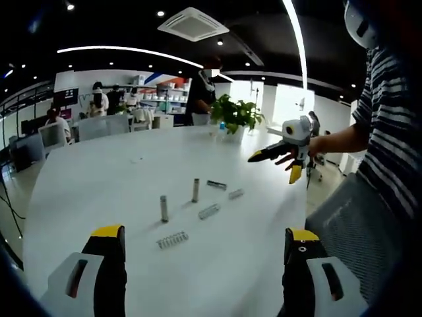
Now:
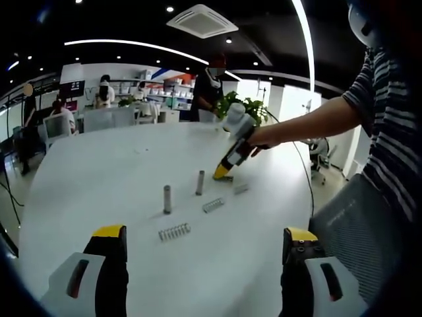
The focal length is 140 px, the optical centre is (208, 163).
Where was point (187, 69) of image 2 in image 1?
[179, 72]
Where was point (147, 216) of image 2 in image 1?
[145, 226]
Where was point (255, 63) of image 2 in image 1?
[247, 64]
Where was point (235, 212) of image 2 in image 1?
[231, 217]
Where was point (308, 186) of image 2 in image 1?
[303, 186]
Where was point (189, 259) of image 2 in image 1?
[188, 266]
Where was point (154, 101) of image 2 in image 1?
[148, 106]
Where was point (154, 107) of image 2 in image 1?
[148, 113]
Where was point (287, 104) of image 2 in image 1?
[280, 103]
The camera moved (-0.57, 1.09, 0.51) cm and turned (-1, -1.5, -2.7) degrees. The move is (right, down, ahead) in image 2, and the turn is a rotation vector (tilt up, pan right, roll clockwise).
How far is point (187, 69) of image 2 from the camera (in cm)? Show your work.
Same point in image 1: (179, 72)
Lens distortion: too large to triangulate
Depth by eye ~ 478.6 cm
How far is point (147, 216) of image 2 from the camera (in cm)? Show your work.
Same point in image 1: (145, 226)
Lens distortion: too large to triangulate
Depth by eye ~ 22.2 cm
